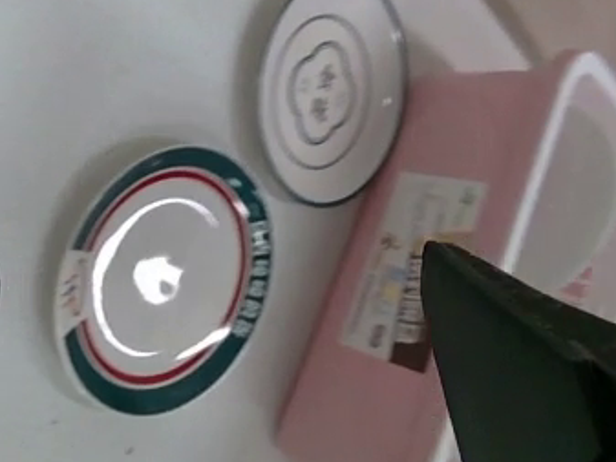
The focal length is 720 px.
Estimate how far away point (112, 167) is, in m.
0.425
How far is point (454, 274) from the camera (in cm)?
13.0
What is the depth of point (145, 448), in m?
0.484
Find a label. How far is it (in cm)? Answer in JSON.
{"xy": [432, 207], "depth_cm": 55.5}
